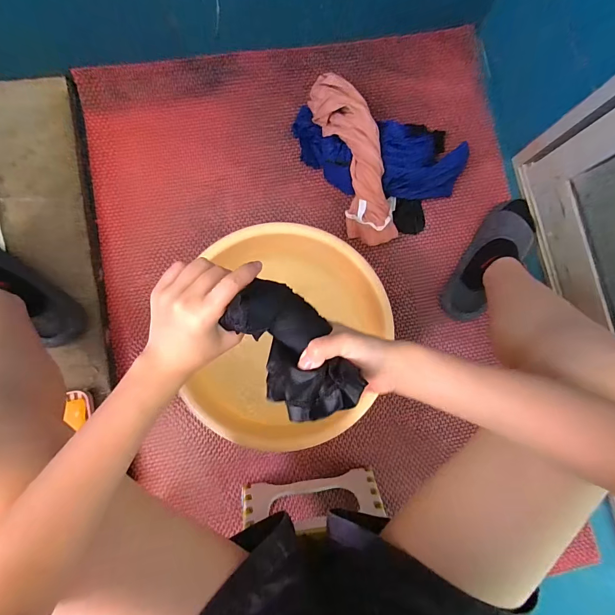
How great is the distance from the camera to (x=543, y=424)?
0.898 feet

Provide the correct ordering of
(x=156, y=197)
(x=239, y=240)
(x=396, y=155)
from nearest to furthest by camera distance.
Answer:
(x=239, y=240) → (x=396, y=155) → (x=156, y=197)

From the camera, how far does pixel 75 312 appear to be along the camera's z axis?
0.600m

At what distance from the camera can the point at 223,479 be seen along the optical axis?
66.8 cm

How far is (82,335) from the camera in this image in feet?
1.996

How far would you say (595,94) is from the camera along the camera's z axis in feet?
1.817

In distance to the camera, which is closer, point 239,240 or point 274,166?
point 239,240

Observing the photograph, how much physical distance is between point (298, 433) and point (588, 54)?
76.6 centimetres

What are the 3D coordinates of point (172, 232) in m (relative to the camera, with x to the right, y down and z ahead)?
(-0.272, -0.151, 0.706)

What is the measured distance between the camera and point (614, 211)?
0.582m

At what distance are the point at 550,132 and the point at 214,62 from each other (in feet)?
2.212

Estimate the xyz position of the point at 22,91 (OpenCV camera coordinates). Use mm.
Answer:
(-524, -398, 643)

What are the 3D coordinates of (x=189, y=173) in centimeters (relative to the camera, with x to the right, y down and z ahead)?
(-24.2, -27.5, 71.8)

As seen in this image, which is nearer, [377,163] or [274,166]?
[377,163]

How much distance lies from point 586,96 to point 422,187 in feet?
0.938

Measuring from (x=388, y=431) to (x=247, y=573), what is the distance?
395 mm

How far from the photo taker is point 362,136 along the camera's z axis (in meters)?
0.623

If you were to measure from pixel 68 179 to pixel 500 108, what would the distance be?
88.5 cm

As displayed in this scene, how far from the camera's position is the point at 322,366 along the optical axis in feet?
1.012

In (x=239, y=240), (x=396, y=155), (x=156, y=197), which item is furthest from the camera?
(x=156, y=197)

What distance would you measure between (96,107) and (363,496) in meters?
0.888

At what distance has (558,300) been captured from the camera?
474 millimetres

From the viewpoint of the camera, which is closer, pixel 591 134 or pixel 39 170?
pixel 591 134
